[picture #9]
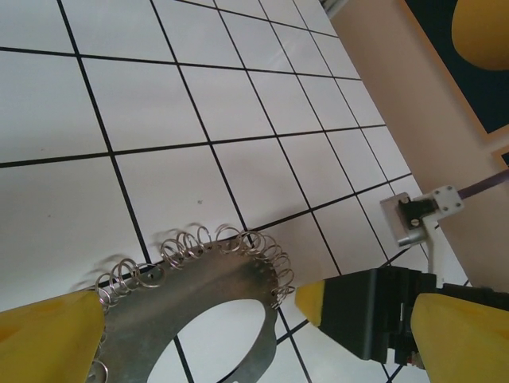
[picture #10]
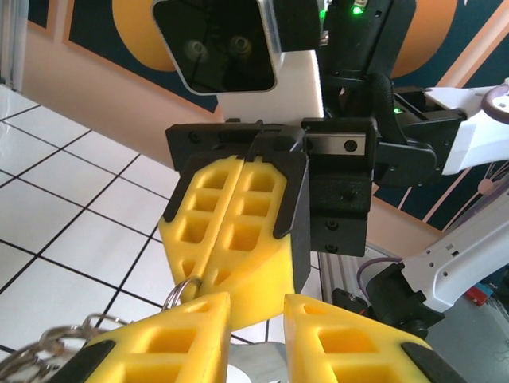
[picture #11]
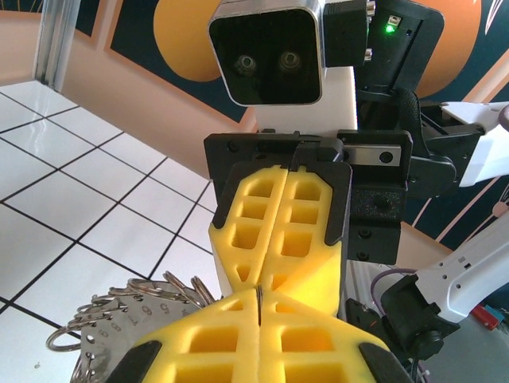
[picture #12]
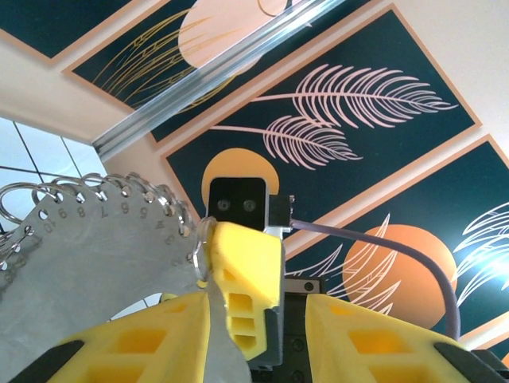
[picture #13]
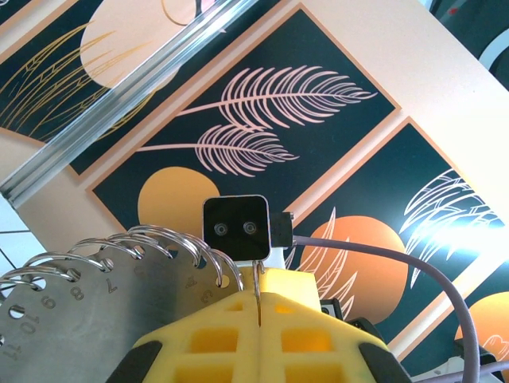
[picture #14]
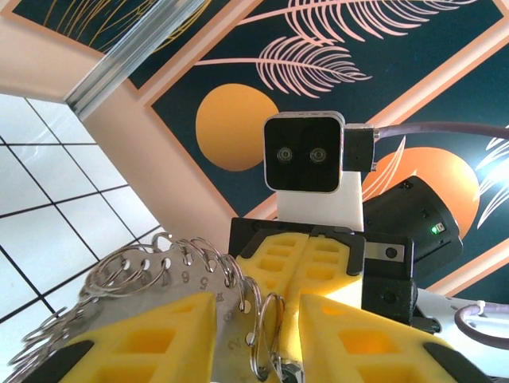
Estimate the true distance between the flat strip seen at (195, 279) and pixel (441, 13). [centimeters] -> 68.0
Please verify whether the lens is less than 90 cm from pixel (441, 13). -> Yes
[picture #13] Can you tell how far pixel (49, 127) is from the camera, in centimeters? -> 60.9
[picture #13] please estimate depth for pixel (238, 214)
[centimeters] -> 20.5
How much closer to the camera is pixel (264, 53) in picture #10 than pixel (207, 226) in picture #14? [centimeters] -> 57.1
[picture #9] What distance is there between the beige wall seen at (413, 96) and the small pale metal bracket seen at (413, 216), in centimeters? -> 46.6
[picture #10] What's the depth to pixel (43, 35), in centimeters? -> 60.1
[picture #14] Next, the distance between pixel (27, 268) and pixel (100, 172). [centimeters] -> 25.8
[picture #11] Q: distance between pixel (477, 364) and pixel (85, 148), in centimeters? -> 85.6
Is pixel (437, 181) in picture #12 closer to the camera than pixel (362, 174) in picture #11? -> No
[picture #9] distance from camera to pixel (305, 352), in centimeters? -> 29.0
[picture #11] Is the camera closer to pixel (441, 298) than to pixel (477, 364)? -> Yes
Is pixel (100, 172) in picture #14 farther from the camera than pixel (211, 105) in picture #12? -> No
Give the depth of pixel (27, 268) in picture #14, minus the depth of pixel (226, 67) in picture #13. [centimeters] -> -35.8
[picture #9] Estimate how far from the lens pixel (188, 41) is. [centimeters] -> 36.9
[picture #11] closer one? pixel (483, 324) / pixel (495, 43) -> pixel (495, 43)
